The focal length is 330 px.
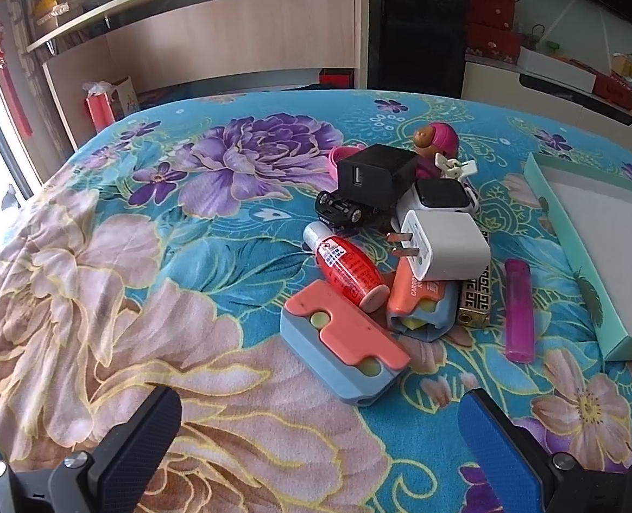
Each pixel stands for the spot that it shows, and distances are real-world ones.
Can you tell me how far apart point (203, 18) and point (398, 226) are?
1495 millimetres

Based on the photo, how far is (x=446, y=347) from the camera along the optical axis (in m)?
0.178

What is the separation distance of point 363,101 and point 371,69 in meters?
1.109

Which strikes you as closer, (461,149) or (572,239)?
(572,239)

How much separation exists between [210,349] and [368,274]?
102 mm

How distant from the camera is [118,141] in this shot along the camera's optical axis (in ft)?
1.349

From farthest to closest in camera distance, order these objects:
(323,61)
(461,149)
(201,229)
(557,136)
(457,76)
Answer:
(323,61) > (457,76) > (557,136) > (461,149) > (201,229)

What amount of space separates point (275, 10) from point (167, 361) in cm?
147.4

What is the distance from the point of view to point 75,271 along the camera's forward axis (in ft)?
0.754

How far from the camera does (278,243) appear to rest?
9.44 inches

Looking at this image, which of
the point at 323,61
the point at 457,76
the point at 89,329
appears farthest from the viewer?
the point at 323,61

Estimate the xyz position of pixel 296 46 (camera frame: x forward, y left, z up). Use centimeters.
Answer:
(126.0, 8.4, 93.3)

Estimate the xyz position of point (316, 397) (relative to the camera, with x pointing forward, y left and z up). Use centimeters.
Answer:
(16.0, 0.0, -7.2)

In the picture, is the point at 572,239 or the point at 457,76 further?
the point at 457,76

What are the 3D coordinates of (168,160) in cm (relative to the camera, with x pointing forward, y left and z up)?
(34.3, 16.7, 11.3)

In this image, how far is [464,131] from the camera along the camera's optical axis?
1.220 ft

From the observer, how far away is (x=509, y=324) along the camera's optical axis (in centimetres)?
17.8

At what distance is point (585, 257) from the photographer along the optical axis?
18.8 cm

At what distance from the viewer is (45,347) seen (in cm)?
18.1

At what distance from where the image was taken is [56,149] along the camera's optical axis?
3.665ft

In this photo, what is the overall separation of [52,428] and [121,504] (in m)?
0.154

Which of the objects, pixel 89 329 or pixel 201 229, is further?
pixel 201 229

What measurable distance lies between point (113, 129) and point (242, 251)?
42.2 cm
